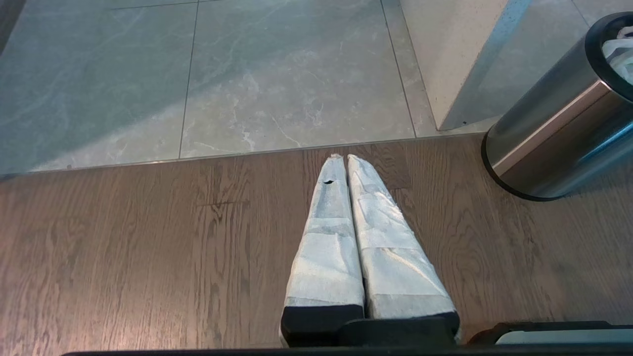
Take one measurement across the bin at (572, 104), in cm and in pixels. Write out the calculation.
Actual size ≈ 20.2 cm
Edge pixels: (543, 76), (625, 157)
Size in the image = √((625 − 543)² + (157 − 76)²) = 115 px
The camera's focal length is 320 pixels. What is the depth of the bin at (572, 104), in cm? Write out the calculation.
Distance from the camera = focal length × actual size ÷ size in the image = 320 × 20.2 ÷ 115 = 56.2 cm
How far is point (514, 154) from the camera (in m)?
0.696
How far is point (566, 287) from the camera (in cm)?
66.4
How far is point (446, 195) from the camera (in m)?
0.756
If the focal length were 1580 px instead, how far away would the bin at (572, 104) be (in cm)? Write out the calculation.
Distance from the camera = focal length × actual size ÷ size in the image = 1580 × 20.2 ÷ 115 = 277.5 cm
